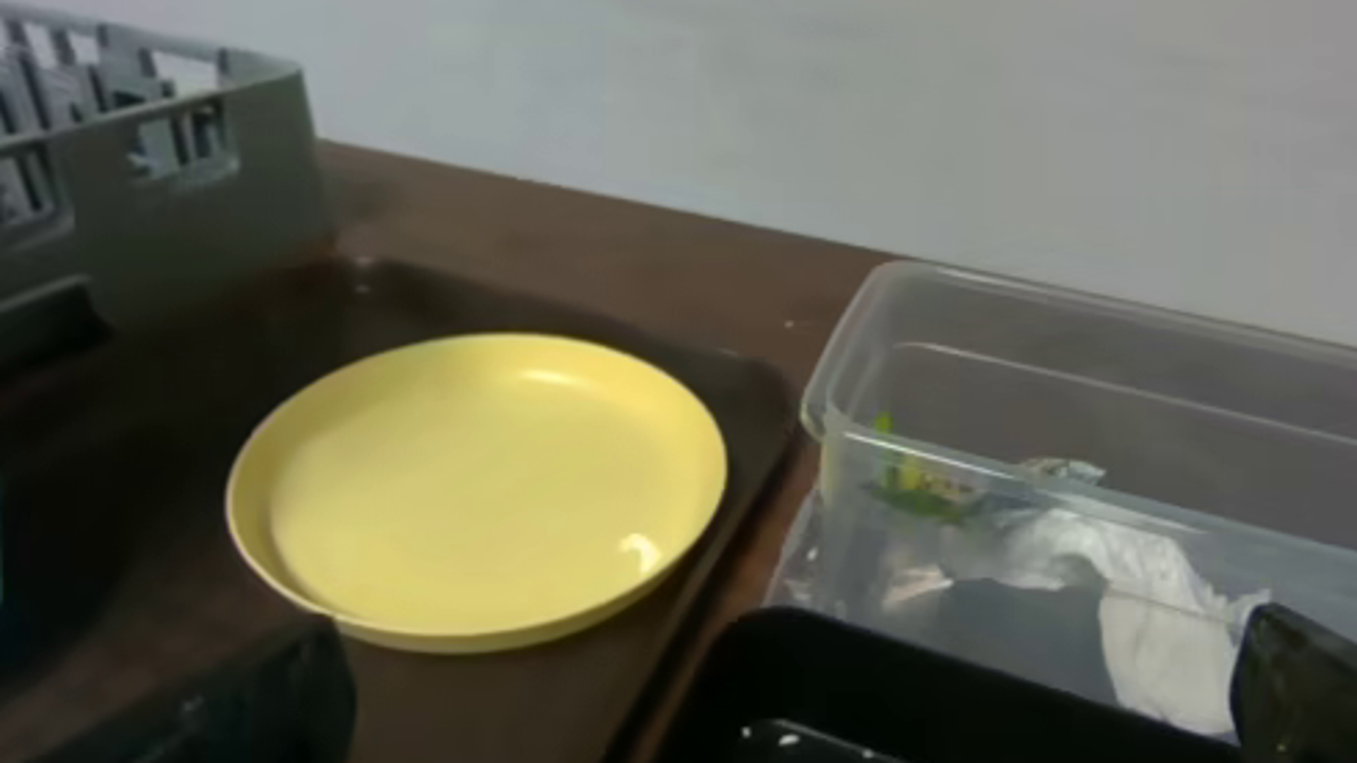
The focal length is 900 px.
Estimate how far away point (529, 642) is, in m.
0.301
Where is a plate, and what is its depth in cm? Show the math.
Pixel: (479, 487)
Endpoints: (228, 493), (719, 493)
Size in the image = 719 − 228 = 491 px
True size ≈ 18.2 cm
Distance from the camera = focal length × true size / size in the image = 900 × 18.2 / 491 = 33.4 cm
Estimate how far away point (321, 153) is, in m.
0.687
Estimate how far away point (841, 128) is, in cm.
58.7
